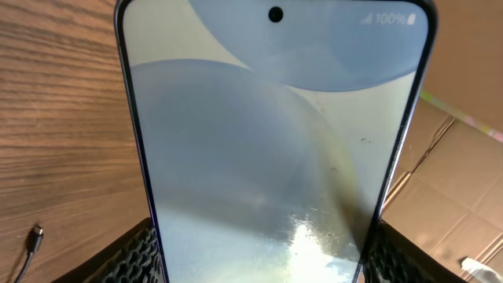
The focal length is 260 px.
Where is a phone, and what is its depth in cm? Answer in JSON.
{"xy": [273, 83], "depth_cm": 6.4}
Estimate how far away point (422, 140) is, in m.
0.789
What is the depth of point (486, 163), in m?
0.740
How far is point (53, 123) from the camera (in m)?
0.209
